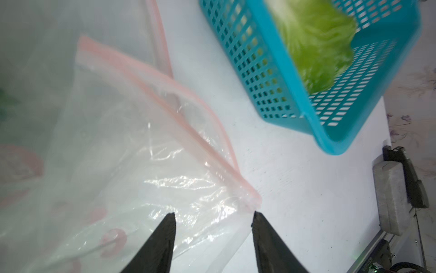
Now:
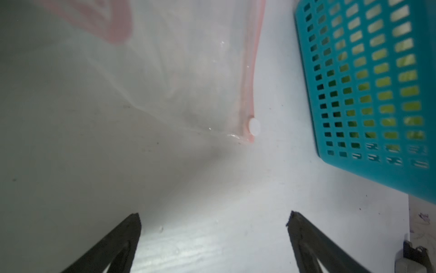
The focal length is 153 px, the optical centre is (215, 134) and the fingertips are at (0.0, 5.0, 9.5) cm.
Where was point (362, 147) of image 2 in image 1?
[283, 109]
